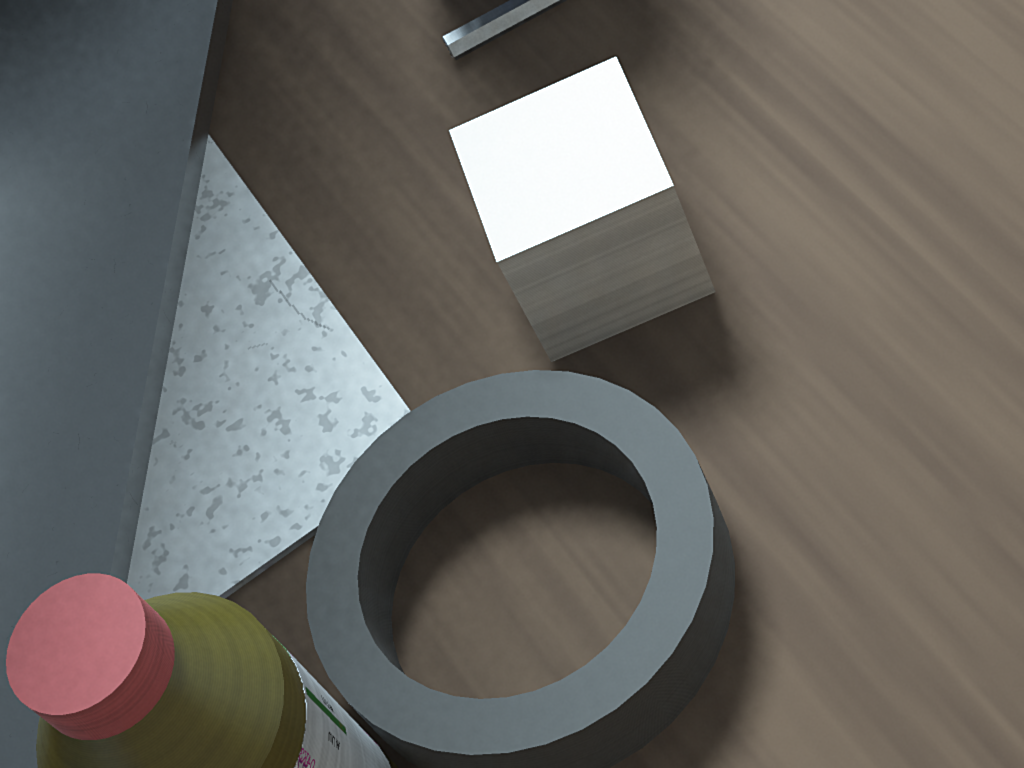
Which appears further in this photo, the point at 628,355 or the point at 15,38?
the point at 15,38

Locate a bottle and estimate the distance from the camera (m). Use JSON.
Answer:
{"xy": [171, 685], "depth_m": 0.397}

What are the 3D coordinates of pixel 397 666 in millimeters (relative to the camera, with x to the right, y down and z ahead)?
(-28, 70, 499)

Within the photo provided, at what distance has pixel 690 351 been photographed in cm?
52.9

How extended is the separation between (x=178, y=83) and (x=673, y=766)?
11.00 inches

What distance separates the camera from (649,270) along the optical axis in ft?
1.712

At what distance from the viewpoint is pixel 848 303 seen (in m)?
0.522

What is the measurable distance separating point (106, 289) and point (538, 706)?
206 mm

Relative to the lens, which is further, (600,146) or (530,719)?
(600,146)

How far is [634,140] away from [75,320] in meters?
0.181

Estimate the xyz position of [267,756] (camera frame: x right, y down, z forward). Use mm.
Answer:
(-50, 76, 408)

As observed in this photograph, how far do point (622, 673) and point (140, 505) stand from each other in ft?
0.534

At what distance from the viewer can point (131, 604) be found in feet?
1.285

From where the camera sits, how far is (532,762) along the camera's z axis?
46.3 cm

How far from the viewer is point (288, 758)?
1.362ft

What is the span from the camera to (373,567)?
0.506 m

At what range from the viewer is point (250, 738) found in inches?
15.97

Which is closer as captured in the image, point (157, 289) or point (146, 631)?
point (146, 631)
